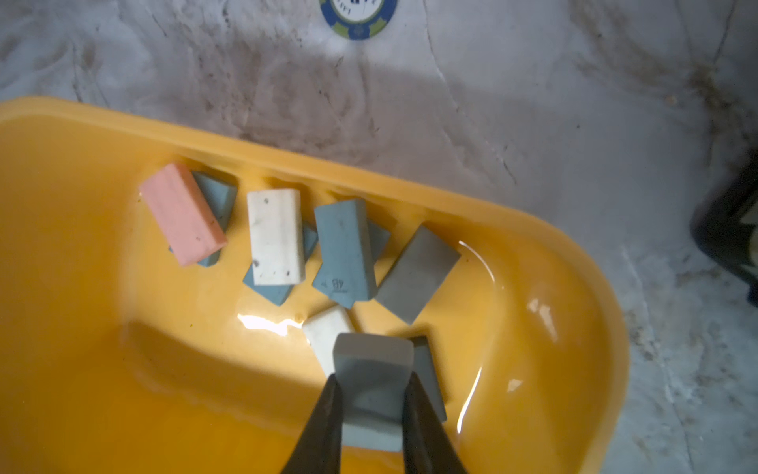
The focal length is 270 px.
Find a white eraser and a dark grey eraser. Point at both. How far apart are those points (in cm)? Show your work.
White eraser: at (274, 204), depth ≈ 12.9 cm
Dark grey eraser: at (427, 259), depth ≈ 13.3 cm
Offset in the image plane ≈ 7.9 cm
Depth offset = 13.3 - 12.9 = 0.4 cm
Total distance = √(offset in the image plane² + depth offset²) = √(7.9² + 0.4²) = 7.9 cm
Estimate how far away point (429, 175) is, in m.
0.142
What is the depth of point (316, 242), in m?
0.143
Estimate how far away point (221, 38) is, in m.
0.143
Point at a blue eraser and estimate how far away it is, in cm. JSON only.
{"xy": [274, 293], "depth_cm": 14.3}
